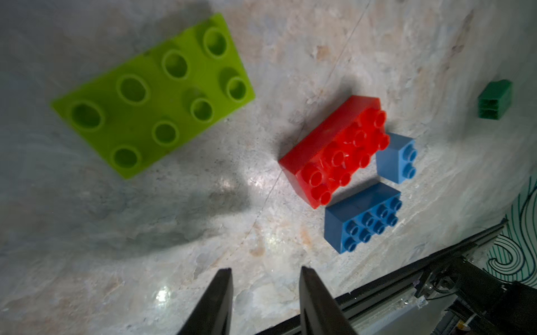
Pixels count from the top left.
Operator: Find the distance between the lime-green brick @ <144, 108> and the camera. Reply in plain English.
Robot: Estimated at 6.8 cm.
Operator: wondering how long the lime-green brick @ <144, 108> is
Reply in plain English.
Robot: Probably 6.1 cm.
